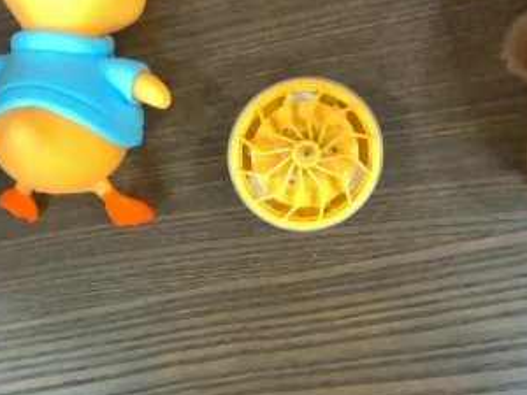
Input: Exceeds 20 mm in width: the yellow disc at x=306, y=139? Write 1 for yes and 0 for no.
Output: 1
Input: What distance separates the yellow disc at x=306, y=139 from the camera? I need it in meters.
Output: 0.19 m
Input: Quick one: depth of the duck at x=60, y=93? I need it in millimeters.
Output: 181 mm
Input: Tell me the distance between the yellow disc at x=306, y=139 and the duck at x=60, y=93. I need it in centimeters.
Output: 8 cm
